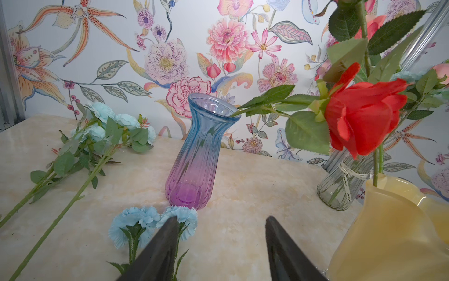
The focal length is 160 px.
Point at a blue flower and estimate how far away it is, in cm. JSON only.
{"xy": [187, 215], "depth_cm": 27.6}
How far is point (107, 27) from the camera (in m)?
0.389
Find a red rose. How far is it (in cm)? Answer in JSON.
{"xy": [363, 106], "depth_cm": 12.7}
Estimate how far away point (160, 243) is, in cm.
7.2
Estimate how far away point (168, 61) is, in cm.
44.9
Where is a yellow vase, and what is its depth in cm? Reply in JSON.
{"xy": [393, 246], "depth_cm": 18.2}
